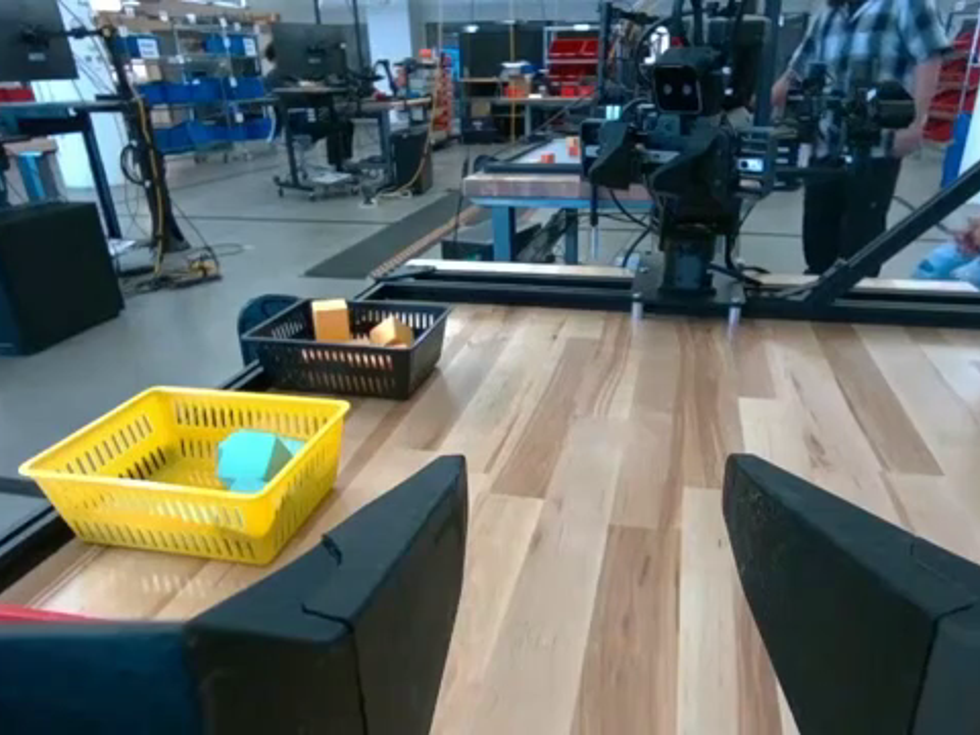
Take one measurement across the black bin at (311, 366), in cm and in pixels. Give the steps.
Actual span ≈ 17.1 cm
Edge pixels: (241, 339), (439, 353)
Span in pixels = √((439 - 241)² + (353 - 339)²) = 198 px
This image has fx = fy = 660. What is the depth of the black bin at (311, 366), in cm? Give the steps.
Distance = focal length · actual span / span in pixels = 660 · 17.1 / 198 = 57.0 cm
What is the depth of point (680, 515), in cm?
41.6
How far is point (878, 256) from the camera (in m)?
0.706
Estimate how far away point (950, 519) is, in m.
0.405
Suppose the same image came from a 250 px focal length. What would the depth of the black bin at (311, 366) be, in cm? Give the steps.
Distance = focal length · actual span / span in pixels = 250 · 17.1 / 198 = 21.6 cm
